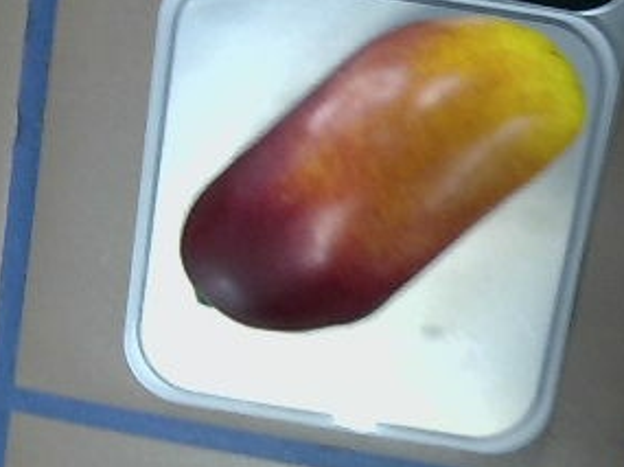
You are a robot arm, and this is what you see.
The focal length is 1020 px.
Let's figure out how wide the mango is.
A) 60 millimeters
B) 30 millimeters
C) 15 millimeters

A)

How far is the mango from me, looking through this camera?
A) 287 millimeters
B) 1070 millimeters
C) 445 millimeters
D) 690 millimeters

A)

Roughly how long would you say the mango is?
A) 125 millimeters
B) 70 millimeters
C) 39 millimeters
D) 22 millimeters

A)

